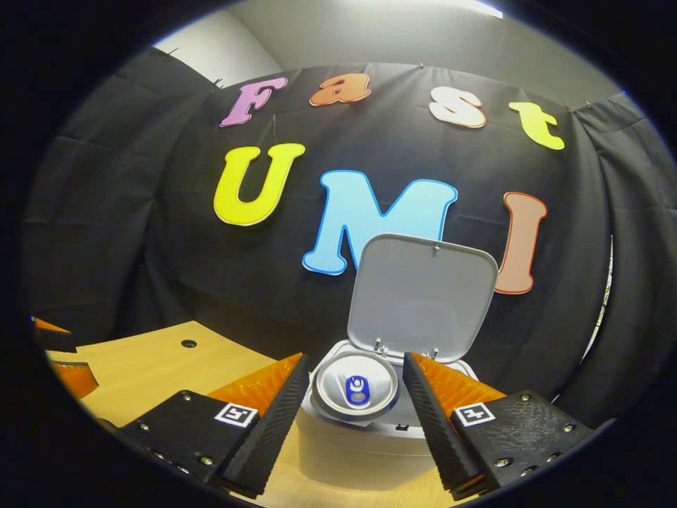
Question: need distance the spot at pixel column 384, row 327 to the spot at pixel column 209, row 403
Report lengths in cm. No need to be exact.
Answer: Approx. 26 cm

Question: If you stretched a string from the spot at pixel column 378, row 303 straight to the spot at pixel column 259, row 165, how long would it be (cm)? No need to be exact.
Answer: Approx. 59 cm

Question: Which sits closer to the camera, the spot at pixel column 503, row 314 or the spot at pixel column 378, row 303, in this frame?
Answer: The spot at pixel column 378, row 303

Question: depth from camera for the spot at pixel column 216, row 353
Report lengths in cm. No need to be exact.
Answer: Approx. 57 cm

